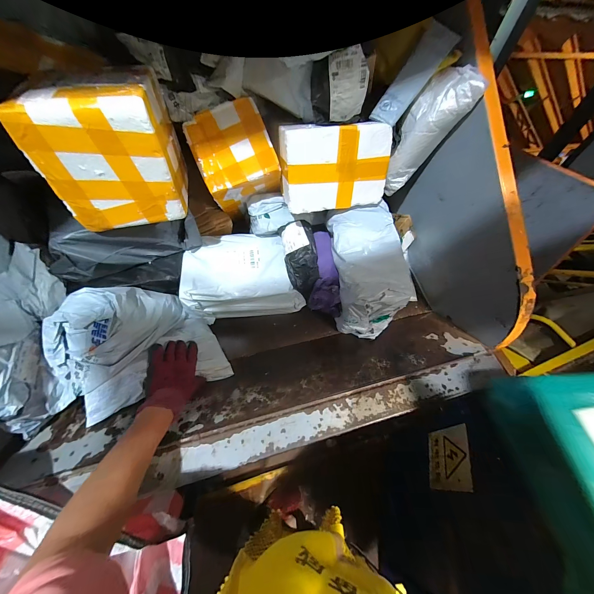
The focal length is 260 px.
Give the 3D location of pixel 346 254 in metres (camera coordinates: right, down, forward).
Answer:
(0.107, -0.093, 0.569)

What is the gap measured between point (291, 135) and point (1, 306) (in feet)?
1.980

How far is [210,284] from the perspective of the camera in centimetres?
62.3

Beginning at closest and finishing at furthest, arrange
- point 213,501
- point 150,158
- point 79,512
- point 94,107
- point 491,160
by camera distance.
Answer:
point 79,512 < point 94,107 < point 150,158 < point 491,160 < point 213,501

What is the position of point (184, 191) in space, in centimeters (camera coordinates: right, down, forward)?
(-24.5, -22.9, 56.5)

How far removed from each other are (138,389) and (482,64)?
2.932 feet

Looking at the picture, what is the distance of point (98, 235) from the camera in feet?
1.835

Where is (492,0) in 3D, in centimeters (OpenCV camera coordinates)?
(88.1, -133.9, 117.2)

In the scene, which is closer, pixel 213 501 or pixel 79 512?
pixel 79 512

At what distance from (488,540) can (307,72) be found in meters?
1.016

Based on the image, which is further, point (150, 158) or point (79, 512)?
point (150, 158)

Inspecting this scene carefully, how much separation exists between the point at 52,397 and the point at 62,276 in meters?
0.252

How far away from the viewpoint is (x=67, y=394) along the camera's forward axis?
504 mm

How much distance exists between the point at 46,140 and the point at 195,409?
1.648ft

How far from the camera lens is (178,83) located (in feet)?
1.675

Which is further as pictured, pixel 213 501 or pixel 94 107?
pixel 213 501

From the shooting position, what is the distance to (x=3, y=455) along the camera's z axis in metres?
0.462

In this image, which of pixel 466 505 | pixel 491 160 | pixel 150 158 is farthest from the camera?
pixel 466 505

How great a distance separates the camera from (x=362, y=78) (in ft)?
1.631

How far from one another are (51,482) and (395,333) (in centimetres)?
72.2

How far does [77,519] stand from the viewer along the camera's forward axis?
280mm

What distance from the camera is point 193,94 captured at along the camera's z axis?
535mm

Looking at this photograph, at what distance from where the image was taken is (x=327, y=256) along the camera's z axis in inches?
25.99
